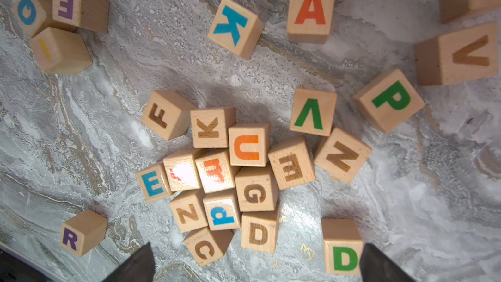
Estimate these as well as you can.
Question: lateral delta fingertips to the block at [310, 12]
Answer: 3.7 cm to the right, approximately.

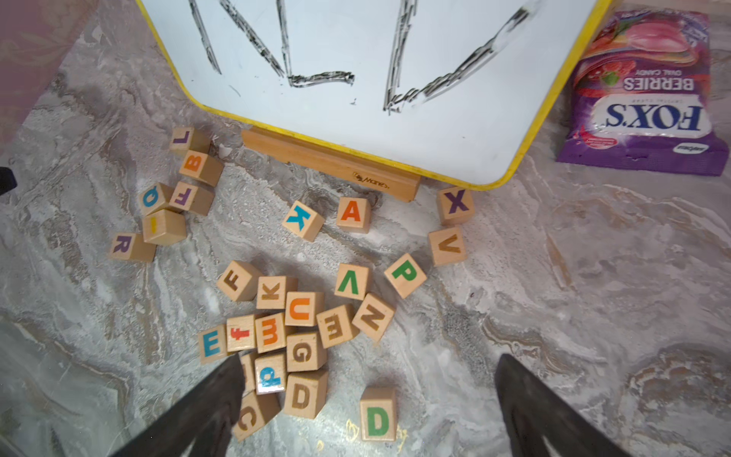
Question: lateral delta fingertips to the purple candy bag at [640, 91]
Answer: 25.3 cm to the right, approximately.

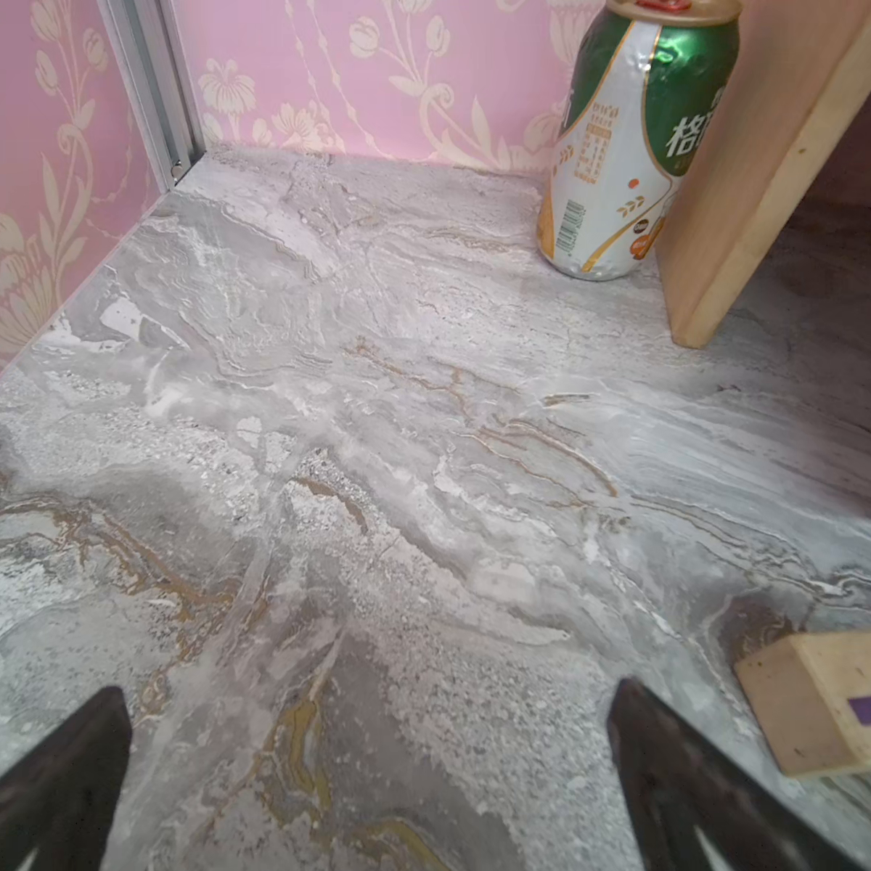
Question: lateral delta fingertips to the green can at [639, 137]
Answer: 12.1 cm to the right, approximately.

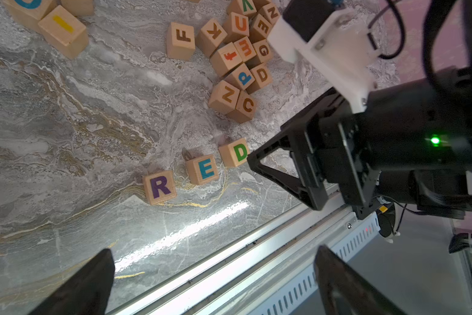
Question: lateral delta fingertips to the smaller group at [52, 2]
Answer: 16.1 cm to the left, approximately.

